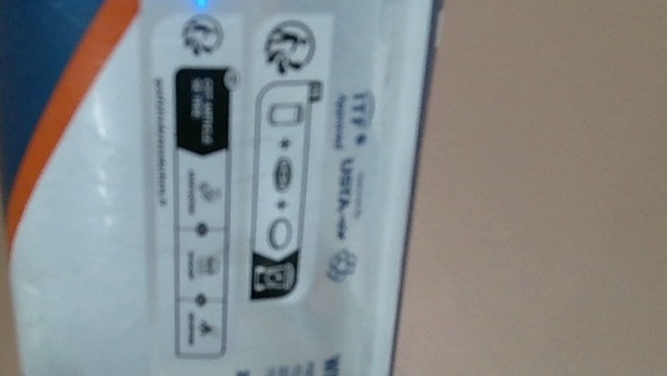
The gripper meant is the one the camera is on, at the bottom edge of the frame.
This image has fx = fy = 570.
<question>Before grasping, in my camera's picture, do I need to go up or down to point straight at the can at 209,142? Tell me briefly.</question>
<answer>Up, toward the can at 209,142.</answer>
